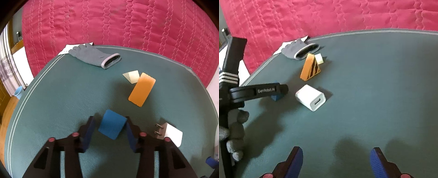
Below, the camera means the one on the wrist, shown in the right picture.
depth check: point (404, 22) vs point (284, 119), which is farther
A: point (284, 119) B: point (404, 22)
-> B: point (404, 22)
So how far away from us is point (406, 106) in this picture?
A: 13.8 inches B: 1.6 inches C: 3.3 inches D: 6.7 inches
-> D: 6.7 inches
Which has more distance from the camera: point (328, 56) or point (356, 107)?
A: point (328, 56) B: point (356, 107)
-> A: point (328, 56)
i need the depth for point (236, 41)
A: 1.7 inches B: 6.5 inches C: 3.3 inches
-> B: 6.5 inches
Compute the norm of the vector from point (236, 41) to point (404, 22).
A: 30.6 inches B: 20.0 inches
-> B: 20.0 inches
